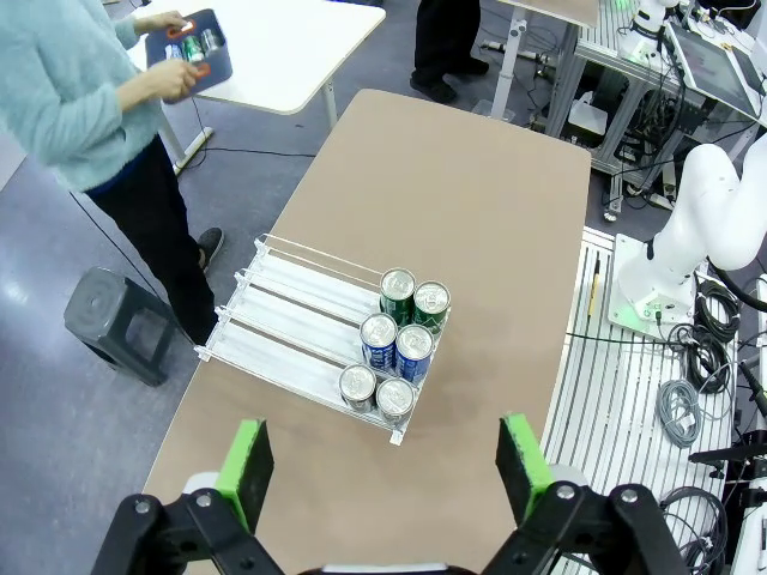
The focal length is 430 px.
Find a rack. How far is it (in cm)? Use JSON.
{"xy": [294, 324], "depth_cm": 74.0}
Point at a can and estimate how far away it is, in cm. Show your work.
Position in the image: (398, 347)
Edge pixels: (396, 355), (430, 355)
Span in the image = 430 - 396 = 34 px
Real span ≈ 4.7 cm
Depth = focal length · real span / span in the image = 430 · 4.7 / 34 = 59.4 cm
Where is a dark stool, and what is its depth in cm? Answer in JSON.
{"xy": [121, 324], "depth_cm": 131.3}
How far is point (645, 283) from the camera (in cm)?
82.5
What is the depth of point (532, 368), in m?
0.707
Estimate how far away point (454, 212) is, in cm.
84.5
